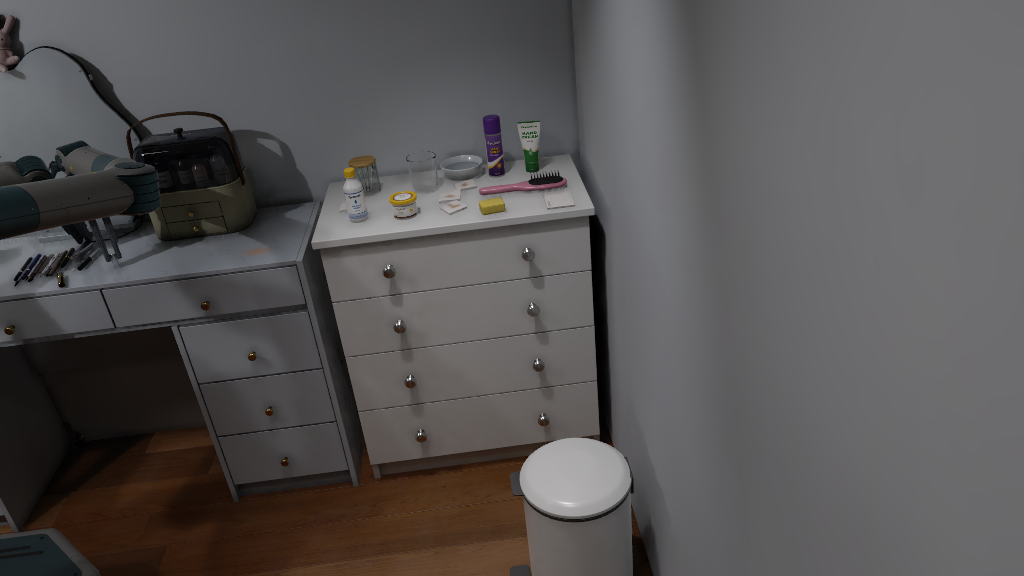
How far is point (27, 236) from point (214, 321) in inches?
28.23

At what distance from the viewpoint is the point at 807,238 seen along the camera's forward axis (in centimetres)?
77.4

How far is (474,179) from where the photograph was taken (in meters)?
2.18

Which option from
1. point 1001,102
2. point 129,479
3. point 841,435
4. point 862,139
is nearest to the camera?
point 1001,102

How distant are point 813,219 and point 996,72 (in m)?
0.29

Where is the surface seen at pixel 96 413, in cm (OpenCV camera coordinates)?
(-136.2, 41.1, 257.6)

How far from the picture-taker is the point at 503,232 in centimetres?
196.2

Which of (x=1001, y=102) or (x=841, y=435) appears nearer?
(x=1001, y=102)

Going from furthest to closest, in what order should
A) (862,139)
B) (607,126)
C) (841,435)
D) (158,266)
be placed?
(158,266) → (607,126) → (841,435) → (862,139)

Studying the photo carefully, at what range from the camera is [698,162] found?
1.11 metres

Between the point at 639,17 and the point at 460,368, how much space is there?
43.63 inches

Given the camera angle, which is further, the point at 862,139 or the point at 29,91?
the point at 29,91

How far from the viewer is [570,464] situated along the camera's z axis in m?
1.74

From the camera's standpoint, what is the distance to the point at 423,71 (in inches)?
84.27

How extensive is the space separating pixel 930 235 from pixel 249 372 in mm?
1846

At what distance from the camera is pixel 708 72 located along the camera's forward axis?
101.7 cm

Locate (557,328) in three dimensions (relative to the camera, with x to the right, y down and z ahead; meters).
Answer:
(0.122, 0.109, 2.112)

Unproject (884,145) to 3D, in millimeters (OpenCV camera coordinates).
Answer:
(289, -110, 609)

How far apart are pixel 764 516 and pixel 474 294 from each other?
1.14 m

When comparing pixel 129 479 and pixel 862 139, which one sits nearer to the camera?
pixel 862 139

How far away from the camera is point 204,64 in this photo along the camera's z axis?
2.08 metres

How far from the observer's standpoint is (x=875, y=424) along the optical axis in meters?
0.68

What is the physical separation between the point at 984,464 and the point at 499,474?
185.2cm
